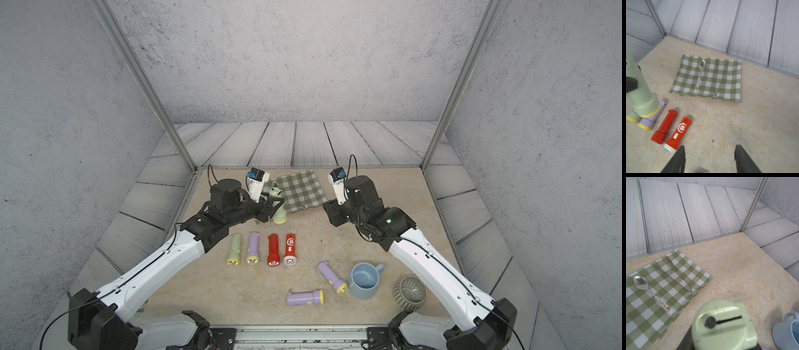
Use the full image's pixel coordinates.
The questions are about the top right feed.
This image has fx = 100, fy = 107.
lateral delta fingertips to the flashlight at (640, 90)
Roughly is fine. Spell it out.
twelve centimetres to the left

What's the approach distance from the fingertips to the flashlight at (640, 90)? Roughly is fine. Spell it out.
eight centimetres

